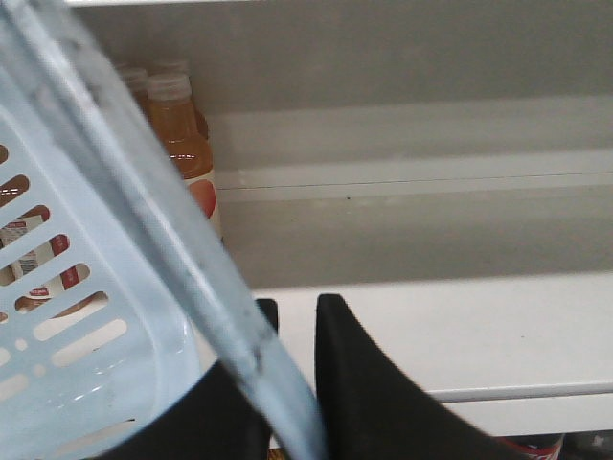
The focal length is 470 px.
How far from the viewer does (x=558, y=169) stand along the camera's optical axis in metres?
0.642

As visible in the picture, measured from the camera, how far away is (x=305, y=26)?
534 mm

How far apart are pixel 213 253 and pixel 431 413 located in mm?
40

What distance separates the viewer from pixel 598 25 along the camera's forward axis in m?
0.558

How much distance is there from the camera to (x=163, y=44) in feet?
1.715

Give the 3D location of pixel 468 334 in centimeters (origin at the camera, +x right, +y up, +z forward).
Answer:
(14.8, -10.3, 40.1)

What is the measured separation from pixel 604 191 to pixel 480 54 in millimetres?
247

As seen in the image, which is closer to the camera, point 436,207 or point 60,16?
point 60,16

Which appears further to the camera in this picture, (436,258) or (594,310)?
(436,258)

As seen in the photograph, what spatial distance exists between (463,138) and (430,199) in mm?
90

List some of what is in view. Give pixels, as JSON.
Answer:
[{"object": "basket", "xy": [87, 317]}]

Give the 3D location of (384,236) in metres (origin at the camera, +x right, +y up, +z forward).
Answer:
(0.106, -0.028, 0.550)

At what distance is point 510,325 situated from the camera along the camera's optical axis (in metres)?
0.409

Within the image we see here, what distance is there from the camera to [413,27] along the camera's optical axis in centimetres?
54.5

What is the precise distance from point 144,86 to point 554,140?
1.675 ft

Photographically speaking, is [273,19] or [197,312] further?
[273,19]

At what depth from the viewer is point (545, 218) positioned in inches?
22.35

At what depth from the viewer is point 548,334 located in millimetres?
397
